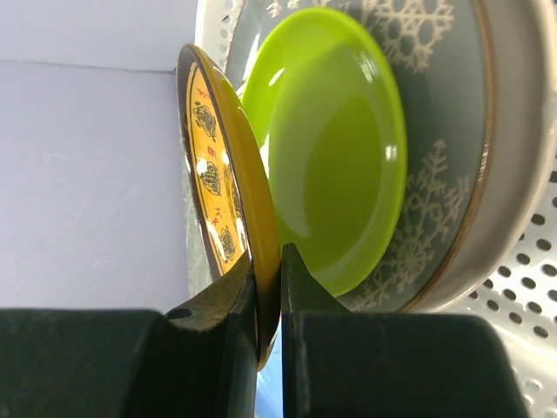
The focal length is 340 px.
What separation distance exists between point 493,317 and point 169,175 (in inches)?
25.96

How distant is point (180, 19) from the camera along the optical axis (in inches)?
18.85

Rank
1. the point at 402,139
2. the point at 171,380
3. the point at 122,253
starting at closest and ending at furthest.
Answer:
1. the point at 171,380
2. the point at 402,139
3. the point at 122,253

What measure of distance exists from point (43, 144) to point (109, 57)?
0.644 ft

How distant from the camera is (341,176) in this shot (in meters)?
0.17

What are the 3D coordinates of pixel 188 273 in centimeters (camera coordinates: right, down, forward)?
(-21.9, 14.9, 77.3)

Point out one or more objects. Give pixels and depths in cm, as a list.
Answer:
- grey snowflake plate (445, 130): 12.1 cm
- bin (523, 287): 17.3 cm
- lime green plate (339, 148): 17.3 cm

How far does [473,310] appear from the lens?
198mm

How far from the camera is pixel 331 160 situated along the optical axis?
181 millimetres

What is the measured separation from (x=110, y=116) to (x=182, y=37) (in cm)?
23.0

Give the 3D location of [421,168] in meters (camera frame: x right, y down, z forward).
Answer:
(0.054, -0.015, 0.136)

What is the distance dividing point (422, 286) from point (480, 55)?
0.08 m

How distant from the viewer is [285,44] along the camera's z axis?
0.19 meters

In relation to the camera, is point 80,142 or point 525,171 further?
point 80,142

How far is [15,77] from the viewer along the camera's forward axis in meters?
0.57

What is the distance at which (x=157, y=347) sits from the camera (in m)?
0.03

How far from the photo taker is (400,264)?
0.15m

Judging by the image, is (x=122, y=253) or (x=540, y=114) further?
(x=122, y=253)
